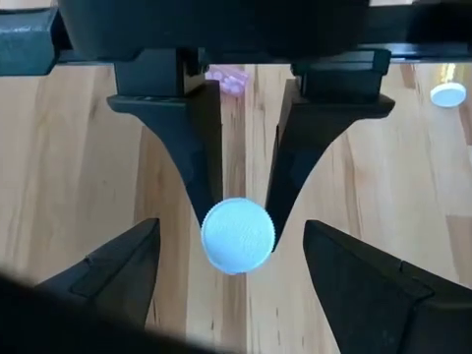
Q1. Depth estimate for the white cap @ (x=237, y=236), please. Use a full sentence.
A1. The picture puts the white cap @ (x=237, y=236) at a depth of 10.8 centimetres.

